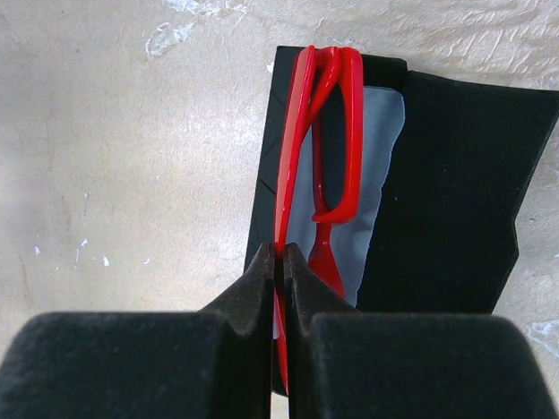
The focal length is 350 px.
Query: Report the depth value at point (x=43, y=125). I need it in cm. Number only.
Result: 23.8
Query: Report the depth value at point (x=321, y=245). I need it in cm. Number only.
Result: 15.3
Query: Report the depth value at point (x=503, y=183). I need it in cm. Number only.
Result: 13.7
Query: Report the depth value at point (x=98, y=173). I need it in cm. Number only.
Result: 23.0
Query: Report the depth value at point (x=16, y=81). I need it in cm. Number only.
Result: 23.7
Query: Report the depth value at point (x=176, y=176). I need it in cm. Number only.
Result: 20.8
